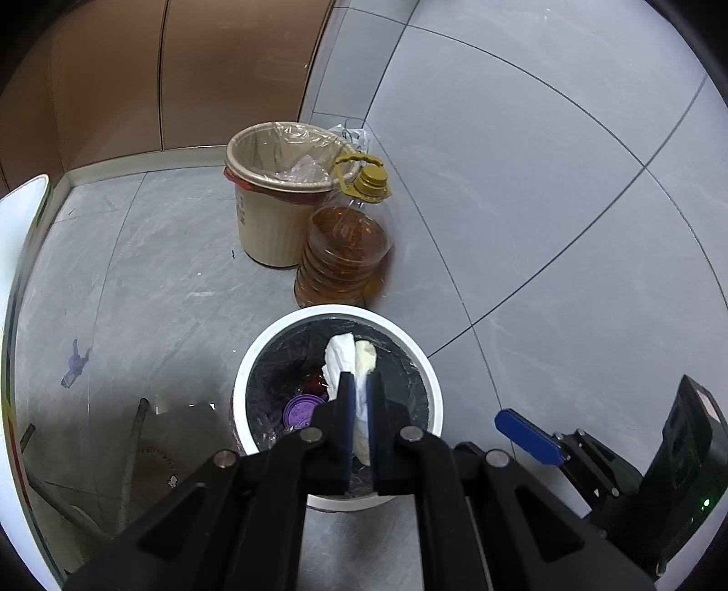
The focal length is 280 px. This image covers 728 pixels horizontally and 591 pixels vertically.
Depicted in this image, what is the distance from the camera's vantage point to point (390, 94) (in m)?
0.49

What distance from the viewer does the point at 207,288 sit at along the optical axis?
57.6 centimetres

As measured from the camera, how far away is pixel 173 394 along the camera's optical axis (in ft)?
1.45

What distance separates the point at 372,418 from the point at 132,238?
2.668ft

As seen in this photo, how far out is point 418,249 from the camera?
0.47m

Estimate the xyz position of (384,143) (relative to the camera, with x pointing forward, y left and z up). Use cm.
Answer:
(53.9, -5.4, 35.7)

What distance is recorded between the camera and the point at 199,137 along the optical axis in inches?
25.87

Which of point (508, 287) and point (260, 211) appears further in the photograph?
point (260, 211)

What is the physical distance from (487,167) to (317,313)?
0.943 feet

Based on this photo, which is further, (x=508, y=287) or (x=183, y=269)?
(x=183, y=269)

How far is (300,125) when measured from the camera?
1.778ft

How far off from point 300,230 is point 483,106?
401mm

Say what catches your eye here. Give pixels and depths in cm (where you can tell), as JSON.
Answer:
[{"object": "white bin", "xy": [426, 367], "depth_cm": 34.7}, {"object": "crumpled white tissue", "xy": [346, 364]}]

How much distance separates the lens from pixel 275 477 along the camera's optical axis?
0.194 ft

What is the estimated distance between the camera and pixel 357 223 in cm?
50.0

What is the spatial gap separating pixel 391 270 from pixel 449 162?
9.86 inches

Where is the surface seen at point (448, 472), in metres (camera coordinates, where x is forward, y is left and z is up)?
(0.062, -0.023, -0.044)
